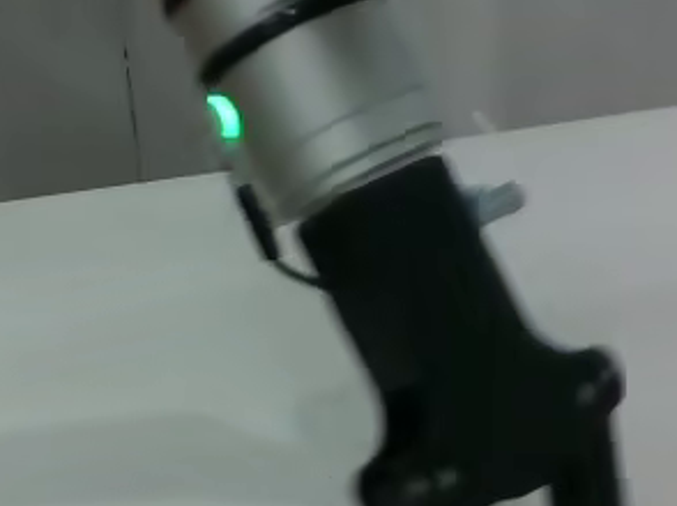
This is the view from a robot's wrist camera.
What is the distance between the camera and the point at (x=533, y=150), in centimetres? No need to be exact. Seen from the camera, the point at (x=533, y=150) lies at a depth of 82 centimetres.
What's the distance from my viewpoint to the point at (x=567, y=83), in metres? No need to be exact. The distance between the lens and the point at (x=567, y=83) is 1.49 metres.
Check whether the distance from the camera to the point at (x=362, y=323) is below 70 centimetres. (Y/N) Y
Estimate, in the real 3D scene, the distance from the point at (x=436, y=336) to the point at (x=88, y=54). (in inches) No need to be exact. The Euclidean distance from the point at (x=436, y=336) to the point at (x=88, y=54) measures 66 inches.
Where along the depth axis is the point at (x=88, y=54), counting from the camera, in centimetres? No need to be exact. Along the camera's viewing axis, the point at (x=88, y=54) is 197 centimetres out.
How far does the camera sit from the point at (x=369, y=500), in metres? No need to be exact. The z-distance from the camera to the point at (x=369, y=500) is 0.37 metres.
